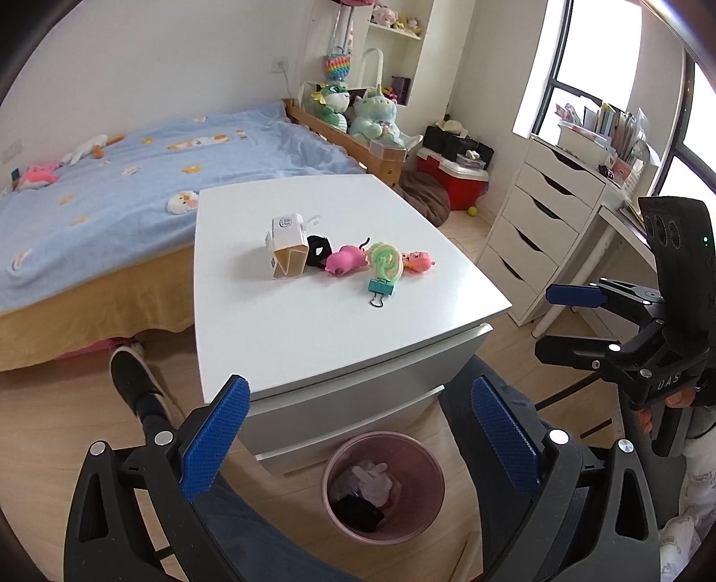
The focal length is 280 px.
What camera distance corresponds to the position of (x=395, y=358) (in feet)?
0.899

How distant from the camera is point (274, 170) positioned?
0.565 meters

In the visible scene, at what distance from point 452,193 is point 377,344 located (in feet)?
5.121

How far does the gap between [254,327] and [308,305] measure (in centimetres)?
5.6

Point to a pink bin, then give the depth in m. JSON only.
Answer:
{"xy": [333, 461], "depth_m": 0.396}

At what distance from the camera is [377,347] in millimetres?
240

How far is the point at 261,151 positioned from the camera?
785mm

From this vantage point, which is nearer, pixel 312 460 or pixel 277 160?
pixel 312 460

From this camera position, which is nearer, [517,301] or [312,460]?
[312,460]

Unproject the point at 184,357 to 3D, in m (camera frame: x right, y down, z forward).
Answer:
(-0.521, 0.160, 0.678)

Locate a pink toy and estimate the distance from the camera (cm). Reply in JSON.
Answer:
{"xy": [344, 261], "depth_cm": 28.7}

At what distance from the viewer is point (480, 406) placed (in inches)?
3.90

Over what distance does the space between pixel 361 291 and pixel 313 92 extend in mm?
1232

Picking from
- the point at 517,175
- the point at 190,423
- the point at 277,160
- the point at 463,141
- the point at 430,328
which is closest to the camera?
the point at 190,423

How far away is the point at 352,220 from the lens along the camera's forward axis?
0.381 meters

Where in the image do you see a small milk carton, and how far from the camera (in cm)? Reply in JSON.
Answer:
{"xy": [288, 246], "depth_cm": 25.3}

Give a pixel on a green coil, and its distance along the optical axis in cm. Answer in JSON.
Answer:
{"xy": [386, 262], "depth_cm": 29.0}

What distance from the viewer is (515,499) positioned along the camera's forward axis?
0.234m

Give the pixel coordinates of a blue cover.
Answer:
(134, 179)

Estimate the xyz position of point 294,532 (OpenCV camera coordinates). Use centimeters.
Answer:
(-14.7, 50.0, 43.6)

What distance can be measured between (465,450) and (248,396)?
44.2cm

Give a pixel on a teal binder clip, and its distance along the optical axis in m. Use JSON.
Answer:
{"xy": [380, 288], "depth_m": 0.283}

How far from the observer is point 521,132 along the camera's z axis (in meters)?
1.277
